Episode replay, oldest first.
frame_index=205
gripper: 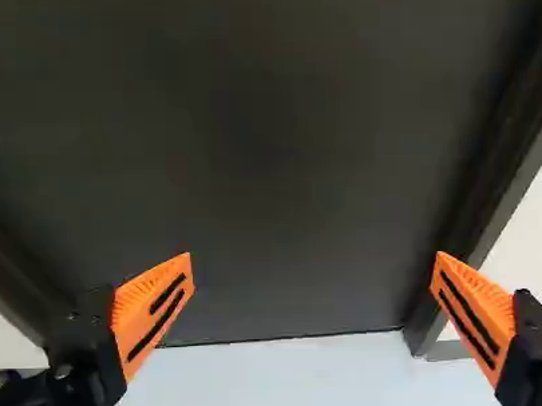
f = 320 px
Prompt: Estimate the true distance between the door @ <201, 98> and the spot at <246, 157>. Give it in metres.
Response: approx 0.122 meters

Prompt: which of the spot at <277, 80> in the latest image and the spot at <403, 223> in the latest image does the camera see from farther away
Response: The spot at <403, 223> in the latest image sits farther back.

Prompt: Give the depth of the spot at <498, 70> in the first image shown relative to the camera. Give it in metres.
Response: The camera is 0.441 meters from the spot at <498, 70> in the first image shown.

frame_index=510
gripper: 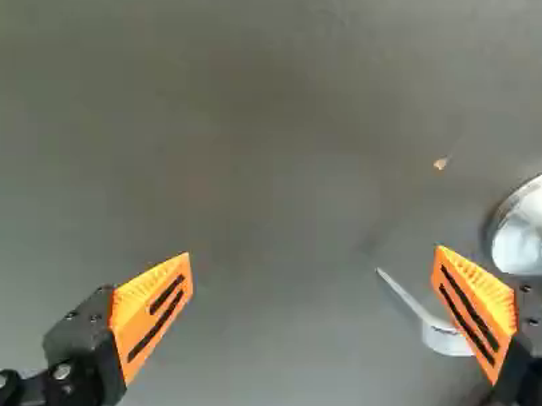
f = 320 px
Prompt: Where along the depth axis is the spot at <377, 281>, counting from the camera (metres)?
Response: That's 0.226 meters.

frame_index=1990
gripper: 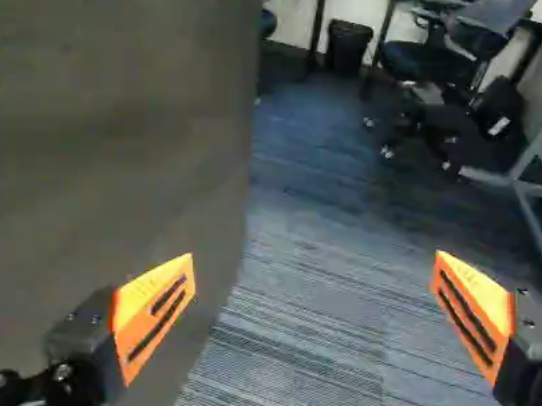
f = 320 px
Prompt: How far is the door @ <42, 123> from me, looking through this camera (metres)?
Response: The depth is 0.285 meters.

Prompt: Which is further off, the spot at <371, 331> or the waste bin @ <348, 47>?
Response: It's the waste bin @ <348, 47>.

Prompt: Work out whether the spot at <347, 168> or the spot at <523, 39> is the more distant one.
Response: The spot at <523, 39> sits farther back.

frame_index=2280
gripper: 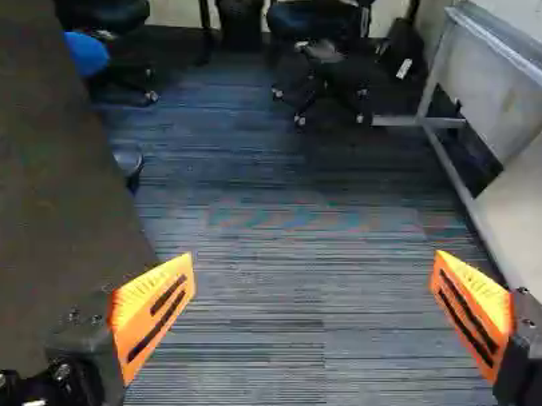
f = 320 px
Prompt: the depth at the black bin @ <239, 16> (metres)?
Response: Estimated at 2.426 meters.

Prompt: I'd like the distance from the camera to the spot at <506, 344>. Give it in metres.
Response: Estimated at 0.110 meters.

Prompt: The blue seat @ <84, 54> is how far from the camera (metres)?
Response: About 1.120 meters from the camera.

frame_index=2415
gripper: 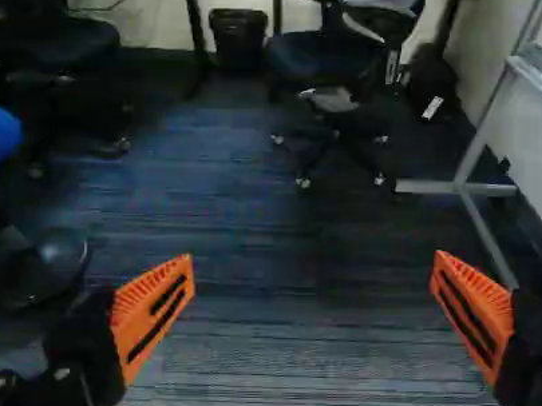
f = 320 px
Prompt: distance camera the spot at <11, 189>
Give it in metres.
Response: Roughly 1.484 meters from the viewpoint.

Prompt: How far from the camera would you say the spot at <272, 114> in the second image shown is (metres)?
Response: I'd say 0.163 meters.

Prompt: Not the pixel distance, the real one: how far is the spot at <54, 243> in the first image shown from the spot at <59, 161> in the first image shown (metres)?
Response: Just about 0.219 meters.

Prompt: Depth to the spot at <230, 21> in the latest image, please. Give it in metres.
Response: Somewhere near 2.005 meters.

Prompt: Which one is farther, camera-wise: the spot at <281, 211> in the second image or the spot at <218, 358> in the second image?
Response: I think the spot at <218, 358> in the second image.

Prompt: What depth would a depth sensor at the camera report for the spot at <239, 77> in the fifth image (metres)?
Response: About 2.278 meters from the camera.

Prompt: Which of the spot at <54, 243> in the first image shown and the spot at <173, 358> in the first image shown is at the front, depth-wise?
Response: It's the spot at <54, 243> in the first image shown.

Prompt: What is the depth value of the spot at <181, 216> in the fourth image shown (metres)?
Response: I'd estimate 1.369 meters.

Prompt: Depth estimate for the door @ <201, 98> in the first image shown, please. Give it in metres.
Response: Approximately 0.477 meters.

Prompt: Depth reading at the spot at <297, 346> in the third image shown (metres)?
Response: It's 1.012 meters away.

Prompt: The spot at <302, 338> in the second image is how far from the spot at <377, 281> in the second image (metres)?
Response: Just about 0.082 meters.

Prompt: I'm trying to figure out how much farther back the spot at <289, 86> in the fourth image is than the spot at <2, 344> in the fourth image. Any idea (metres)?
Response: About 1.654 meters.

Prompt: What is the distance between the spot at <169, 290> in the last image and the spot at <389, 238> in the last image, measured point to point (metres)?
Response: It's about 1.211 meters.

